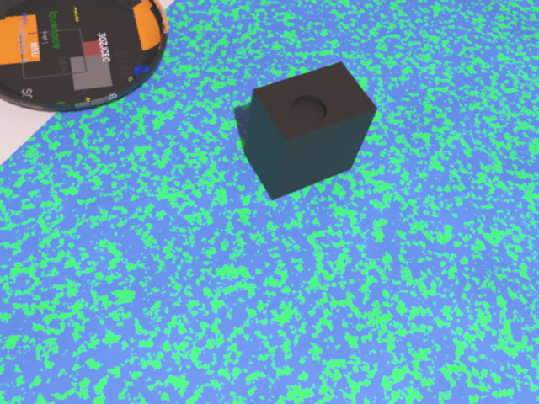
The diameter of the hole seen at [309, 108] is 23 mm.
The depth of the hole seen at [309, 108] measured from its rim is 5 mm.
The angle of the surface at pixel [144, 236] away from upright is 90 deg.
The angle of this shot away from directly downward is 32 deg.
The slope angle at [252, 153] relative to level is 90 deg.
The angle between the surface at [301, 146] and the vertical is 0 deg.
